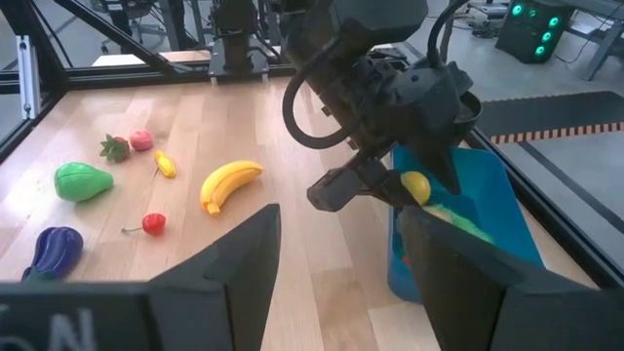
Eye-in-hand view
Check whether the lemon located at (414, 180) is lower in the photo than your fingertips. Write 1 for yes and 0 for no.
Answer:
0.
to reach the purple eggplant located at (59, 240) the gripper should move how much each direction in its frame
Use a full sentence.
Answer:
For the tool tip to get to the purple eggplant located at (59, 240), move it 27.1 cm left, 12.3 cm down and 18.2 cm forward.
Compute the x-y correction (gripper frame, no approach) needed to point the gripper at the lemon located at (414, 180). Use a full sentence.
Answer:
Aligning the claw with the lemon located at (414, 180) in gripper coordinates takes 11.5 cm right and 8.7 cm down.
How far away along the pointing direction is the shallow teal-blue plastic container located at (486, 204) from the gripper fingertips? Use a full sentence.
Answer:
The forward distance from the fingertips along the gripper's pointing direction to the shallow teal-blue plastic container located at (486, 204) is 25.2 cm.
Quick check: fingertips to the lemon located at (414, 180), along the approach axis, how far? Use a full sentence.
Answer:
Along the gripper's pointing direction, the lemon located at (414, 180) lies ahead of the fingertips by 25.8 cm.
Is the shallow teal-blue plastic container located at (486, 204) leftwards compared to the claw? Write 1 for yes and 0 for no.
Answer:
0
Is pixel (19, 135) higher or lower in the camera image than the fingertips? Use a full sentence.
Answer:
In the camera image, pixel (19, 135) appears higher than the fingertips.
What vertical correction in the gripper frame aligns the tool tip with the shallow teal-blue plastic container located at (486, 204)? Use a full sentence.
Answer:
The gripper's vertical error to the shallow teal-blue plastic container located at (486, 204), expressed in its own frame, is 11.5 cm down.
